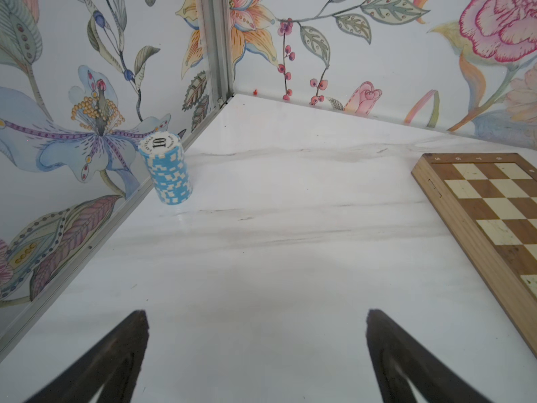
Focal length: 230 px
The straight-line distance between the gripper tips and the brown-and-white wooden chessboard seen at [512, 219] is 273 millimeters.
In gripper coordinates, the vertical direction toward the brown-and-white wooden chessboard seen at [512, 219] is down.
